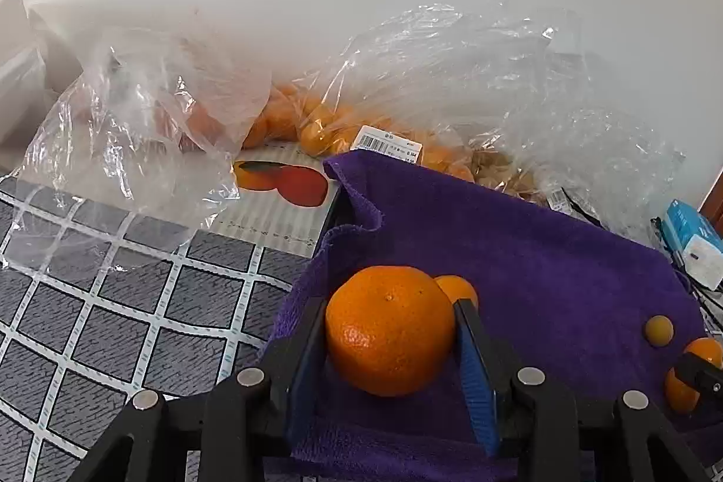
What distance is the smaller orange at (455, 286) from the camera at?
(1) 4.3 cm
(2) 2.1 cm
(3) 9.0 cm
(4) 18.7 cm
(4) 18.7 cm

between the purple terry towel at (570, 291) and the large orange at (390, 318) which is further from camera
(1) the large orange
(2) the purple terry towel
(2) the purple terry towel

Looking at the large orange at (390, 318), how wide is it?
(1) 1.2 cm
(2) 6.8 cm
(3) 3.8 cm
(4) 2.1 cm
(3) 3.8 cm

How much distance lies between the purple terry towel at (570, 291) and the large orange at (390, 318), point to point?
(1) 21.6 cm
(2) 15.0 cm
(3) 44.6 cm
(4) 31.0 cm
(1) 21.6 cm

